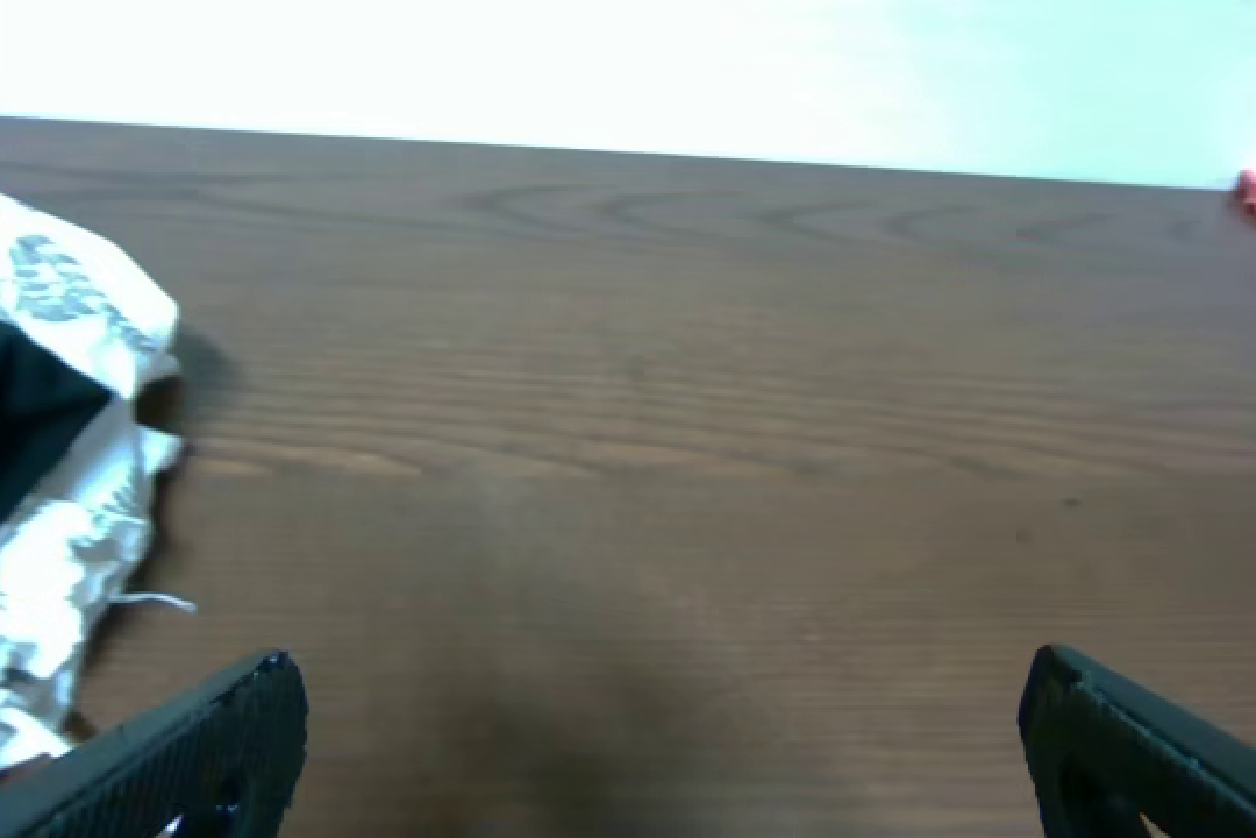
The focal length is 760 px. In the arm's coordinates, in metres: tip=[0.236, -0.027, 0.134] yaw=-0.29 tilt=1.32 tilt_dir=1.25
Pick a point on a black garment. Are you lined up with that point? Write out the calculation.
Black garment: at (1, 406)
Where the gripper would land if lowered straight down: below the picture
Gap right in the picture ≈ -0.178 m
Gap up in the picture ≈ 0.115 m
Picture right, in the arm's axes = (cos(yaw), sin(yaw)) = (cos(-0.29), sin(-0.29)) = (0.958, -0.286)
Picture up, in the arm's axes = (-sin(yaw), cos(yaw)) = (0.286, 0.958)
Move = gap right × picture right + gap up × picture up = -0.178 × (0.958, -0.286) + 0.115 × (0.286, 0.958) = (-0.138, 0.161) m
Goal = tip + move = (0.236, -0.027) + (-0.138, 0.161) = (0.098, 0.134) m
Length of the move = √((-0.138)² + 0.161²) = 0.212 m
Lined up (within 0.02 m)? 0.212 ≥ 0.02, so no
